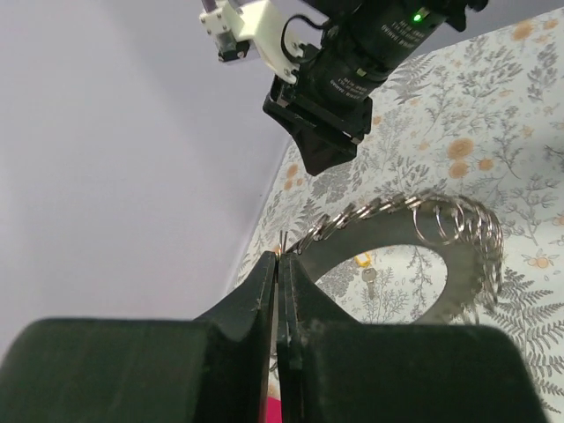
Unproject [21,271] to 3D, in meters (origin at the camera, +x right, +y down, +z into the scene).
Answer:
(-0.456, 0.097, 0.588)

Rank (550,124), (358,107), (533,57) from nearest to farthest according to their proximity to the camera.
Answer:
(358,107), (550,124), (533,57)

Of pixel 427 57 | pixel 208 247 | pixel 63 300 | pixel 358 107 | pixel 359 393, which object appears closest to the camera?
pixel 359 393

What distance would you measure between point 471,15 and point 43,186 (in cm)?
85.3

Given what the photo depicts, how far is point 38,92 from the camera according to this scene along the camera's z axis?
593 mm

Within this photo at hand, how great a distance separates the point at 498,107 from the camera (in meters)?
0.53

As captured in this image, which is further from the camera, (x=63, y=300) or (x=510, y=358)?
(x=63, y=300)

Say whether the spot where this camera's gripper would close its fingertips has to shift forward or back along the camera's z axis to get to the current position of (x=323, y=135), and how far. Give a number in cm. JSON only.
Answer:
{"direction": "forward", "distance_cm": 16.5}

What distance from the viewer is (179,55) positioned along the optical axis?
75.2 centimetres

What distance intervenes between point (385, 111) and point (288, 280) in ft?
2.24

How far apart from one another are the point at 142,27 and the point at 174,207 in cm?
37.8

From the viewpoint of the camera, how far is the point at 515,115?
505mm

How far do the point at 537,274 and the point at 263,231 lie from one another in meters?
0.56

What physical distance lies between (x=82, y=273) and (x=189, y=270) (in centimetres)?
21.8

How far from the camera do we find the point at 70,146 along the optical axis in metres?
0.63

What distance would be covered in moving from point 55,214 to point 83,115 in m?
0.19

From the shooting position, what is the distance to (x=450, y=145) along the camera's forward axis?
56.3 centimetres

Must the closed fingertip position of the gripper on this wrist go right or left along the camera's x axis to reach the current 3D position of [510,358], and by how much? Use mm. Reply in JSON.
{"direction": "right", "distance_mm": 25}

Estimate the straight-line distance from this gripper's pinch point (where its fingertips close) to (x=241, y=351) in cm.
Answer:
10.5

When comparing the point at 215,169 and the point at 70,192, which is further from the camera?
the point at 215,169

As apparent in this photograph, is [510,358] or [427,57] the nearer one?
[510,358]

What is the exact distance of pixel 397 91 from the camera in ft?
2.33

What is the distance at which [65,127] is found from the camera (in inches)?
24.46

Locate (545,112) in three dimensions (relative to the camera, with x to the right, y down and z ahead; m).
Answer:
(0.368, -0.146, 0.476)

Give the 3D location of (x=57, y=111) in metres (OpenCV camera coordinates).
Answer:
(-0.409, -0.189, 0.612)

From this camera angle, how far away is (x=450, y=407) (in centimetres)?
2.9

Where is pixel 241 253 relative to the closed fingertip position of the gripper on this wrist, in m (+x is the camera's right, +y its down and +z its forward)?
(-0.106, 0.076, 0.725)
